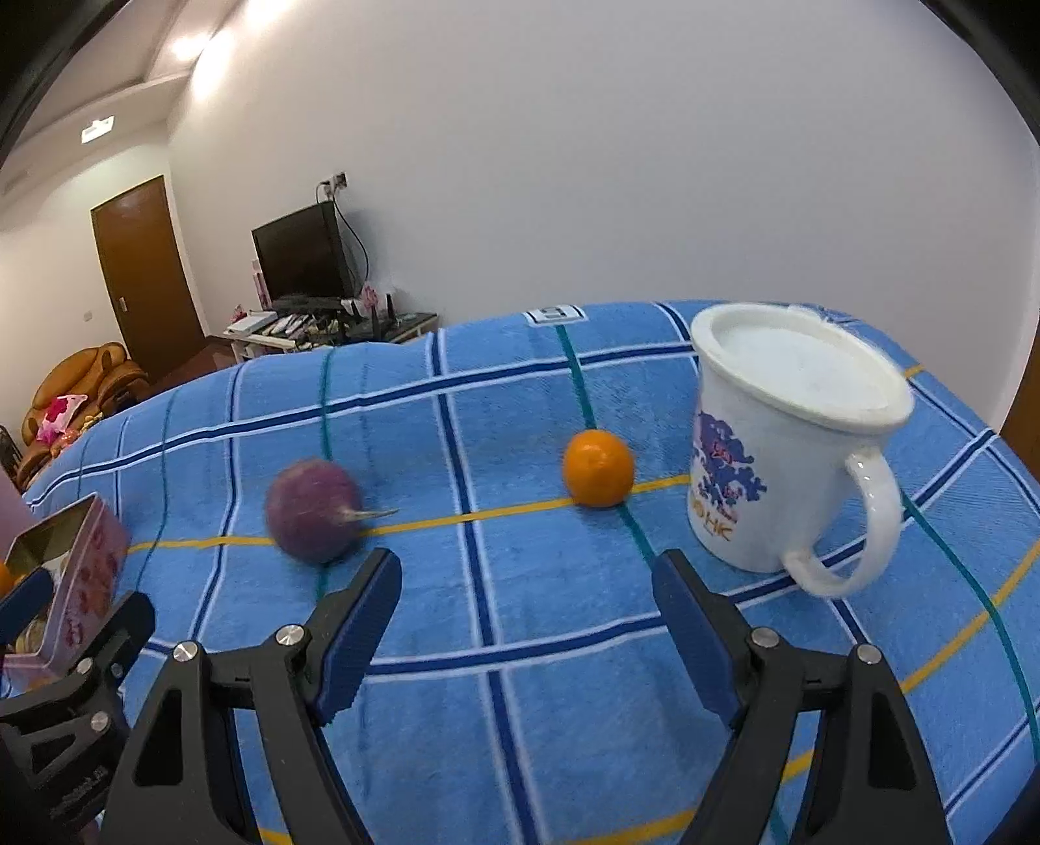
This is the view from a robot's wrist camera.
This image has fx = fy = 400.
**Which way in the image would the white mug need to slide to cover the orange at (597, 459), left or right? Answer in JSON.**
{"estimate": "left"}

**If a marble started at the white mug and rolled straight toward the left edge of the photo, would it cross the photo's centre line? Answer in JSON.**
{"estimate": "yes"}

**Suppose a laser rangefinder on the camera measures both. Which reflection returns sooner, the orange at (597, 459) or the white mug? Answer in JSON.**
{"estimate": "the white mug"}

